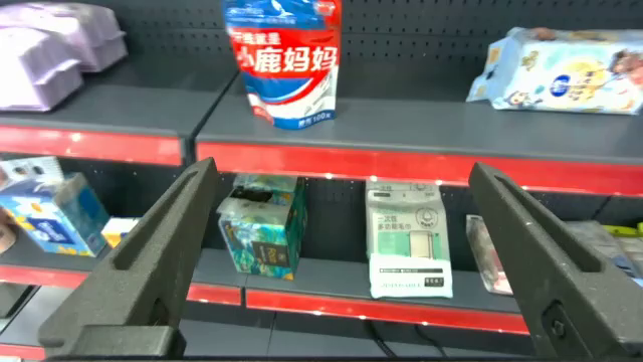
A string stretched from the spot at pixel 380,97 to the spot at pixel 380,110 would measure 45mm.
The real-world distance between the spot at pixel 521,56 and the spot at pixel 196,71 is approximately 536mm.
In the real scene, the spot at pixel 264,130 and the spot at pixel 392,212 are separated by 380mm, point to point.
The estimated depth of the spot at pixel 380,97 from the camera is 543mm.
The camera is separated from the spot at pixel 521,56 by 451mm.
